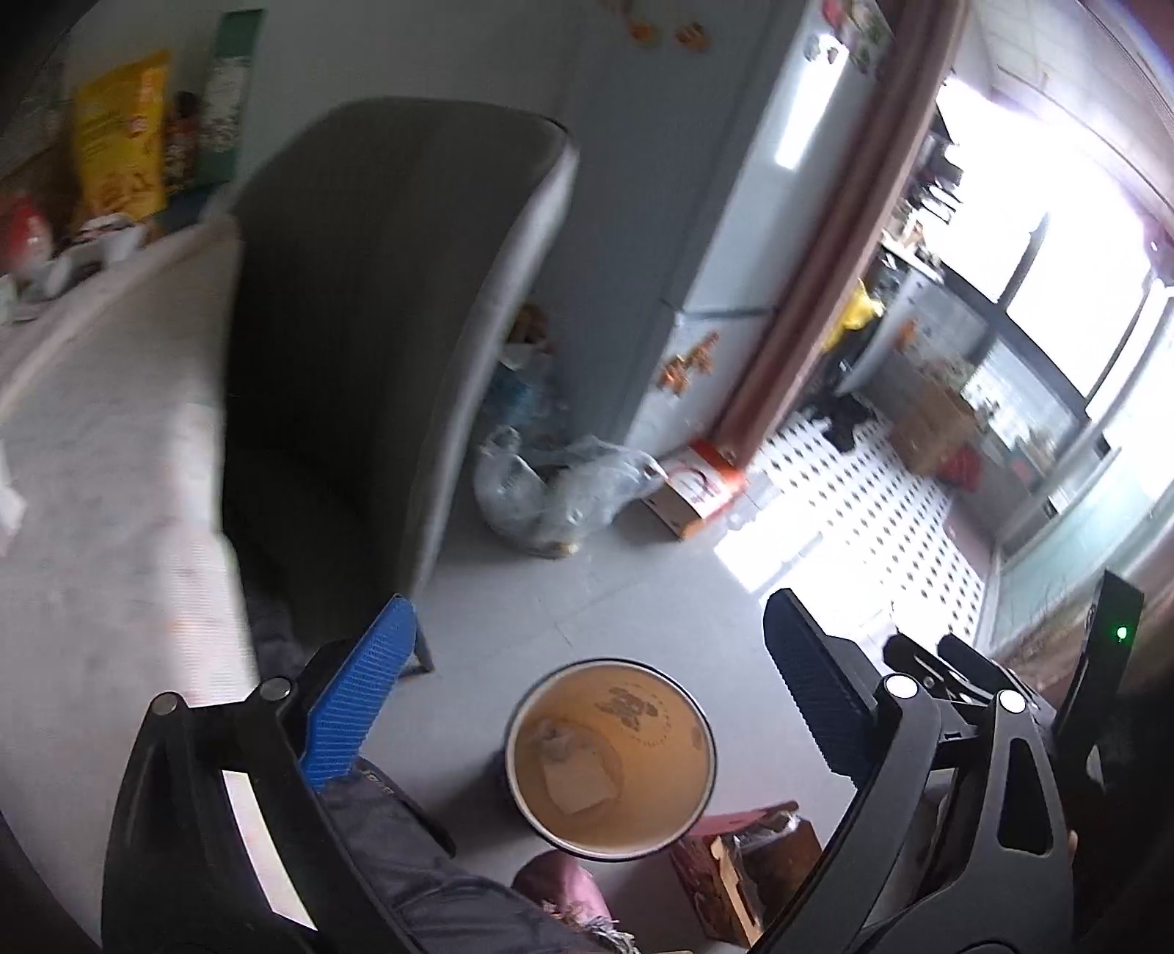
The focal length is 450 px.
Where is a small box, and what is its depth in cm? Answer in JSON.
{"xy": [703, 485], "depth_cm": 121.1}
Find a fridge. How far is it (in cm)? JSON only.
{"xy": [715, 153], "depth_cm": 61.9}
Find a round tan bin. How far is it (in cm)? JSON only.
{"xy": [633, 783], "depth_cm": 54.8}
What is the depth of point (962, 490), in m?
1.986
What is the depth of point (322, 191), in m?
0.353
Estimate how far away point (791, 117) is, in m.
0.560
